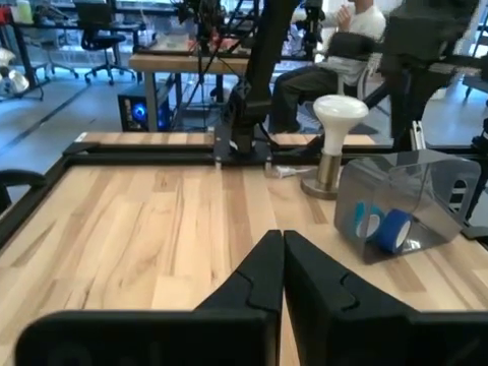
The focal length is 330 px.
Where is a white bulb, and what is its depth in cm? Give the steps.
Location: (340, 110)
Opposite edges: (313, 107), (349, 131)
Size in pixels = sqrt((349 - 313)**2 + (131 - 107)**2) = 43 px
True size ~ 7.2 cm
Distance from the camera = focal length * true size / size in pixels = 330 * 7.2 / 43 = 55.3 cm
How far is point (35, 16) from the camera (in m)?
3.580
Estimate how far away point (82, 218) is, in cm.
53.3
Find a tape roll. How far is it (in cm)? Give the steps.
Location: (391, 234)
Opposite edges: (384, 249), (403, 212)
Size in pixels = sqrt((403 - 384)**2 + (249 - 212)**2) = 42 px
True size ~ 6.1 cm
Distance from the camera = focal length * true size / size in pixels = 330 * 6.1 / 42 = 47.9 cm
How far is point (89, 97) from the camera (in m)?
3.981
